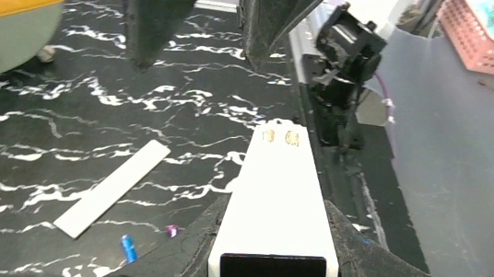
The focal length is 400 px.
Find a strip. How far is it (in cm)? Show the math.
Location: (102, 197)
Endpoints: (63, 231), (161, 144)
Size in pixels = sqrt((161 - 63)^2 + (231 - 144)^2) = 131 px
Real size: about 15.0 cm
Distance = focal length * real size / size in pixels = 400 * 15.0 / 131 = 45.8 cm
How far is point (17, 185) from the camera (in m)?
0.43
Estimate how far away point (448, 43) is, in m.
0.85
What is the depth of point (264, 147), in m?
0.17
